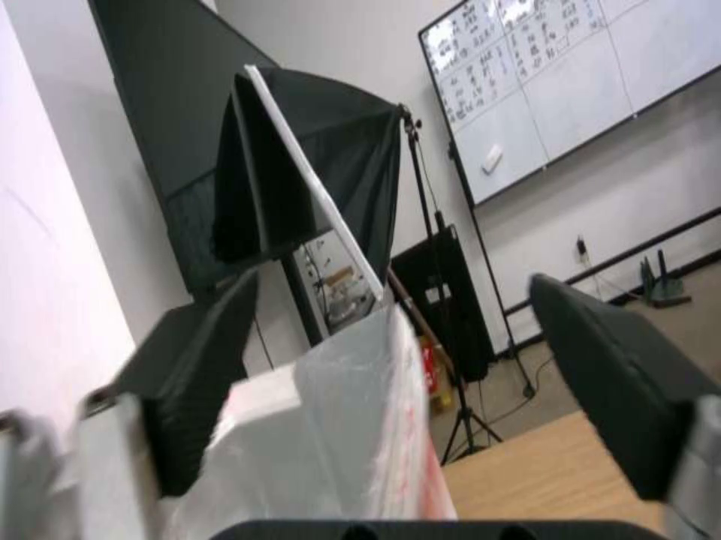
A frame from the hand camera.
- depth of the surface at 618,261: 2.47 meters
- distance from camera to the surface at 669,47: 1.98 meters
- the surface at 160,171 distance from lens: 0.68 meters
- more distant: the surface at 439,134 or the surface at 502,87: the surface at 439,134
